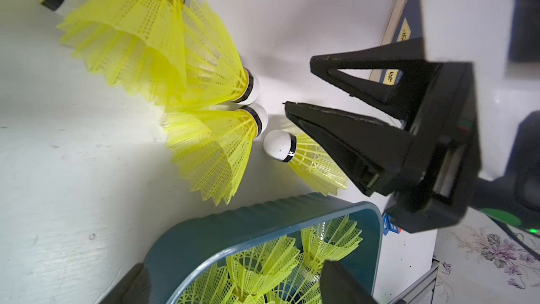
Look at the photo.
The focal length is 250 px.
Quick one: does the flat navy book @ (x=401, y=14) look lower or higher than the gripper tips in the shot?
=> Higher.
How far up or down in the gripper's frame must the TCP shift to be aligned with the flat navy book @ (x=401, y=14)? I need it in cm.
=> 7.5 cm up.
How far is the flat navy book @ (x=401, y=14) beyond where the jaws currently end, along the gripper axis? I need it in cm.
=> 28.7 cm.
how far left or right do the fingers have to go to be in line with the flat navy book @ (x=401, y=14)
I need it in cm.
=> 21.1 cm right.
